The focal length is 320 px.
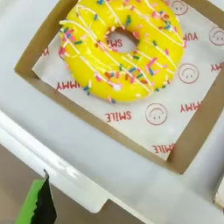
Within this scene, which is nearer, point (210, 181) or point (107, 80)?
point (107, 80)

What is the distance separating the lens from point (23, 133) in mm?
222

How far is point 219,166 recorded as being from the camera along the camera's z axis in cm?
24.8

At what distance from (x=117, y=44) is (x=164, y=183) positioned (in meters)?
0.114

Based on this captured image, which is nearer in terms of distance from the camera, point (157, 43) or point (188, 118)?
point (157, 43)

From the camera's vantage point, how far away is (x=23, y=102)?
23.8 cm

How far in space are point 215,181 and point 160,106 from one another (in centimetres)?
7.7

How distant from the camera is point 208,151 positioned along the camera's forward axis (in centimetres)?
24.9

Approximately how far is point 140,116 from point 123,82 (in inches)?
1.48

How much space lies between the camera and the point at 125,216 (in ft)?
0.807

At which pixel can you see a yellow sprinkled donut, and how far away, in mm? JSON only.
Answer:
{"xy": [121, 43], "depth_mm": 244}

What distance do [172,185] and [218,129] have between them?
0.060 metres

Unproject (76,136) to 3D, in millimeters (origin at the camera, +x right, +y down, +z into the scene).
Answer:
(-27, 19, 239)

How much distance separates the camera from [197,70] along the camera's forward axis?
0.253 metres

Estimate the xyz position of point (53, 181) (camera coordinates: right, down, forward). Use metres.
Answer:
(-0.041, 0.049, 0.219)

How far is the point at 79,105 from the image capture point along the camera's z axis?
0.240 metres

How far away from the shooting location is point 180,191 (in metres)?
0.241

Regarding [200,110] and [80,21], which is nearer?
[80,21]
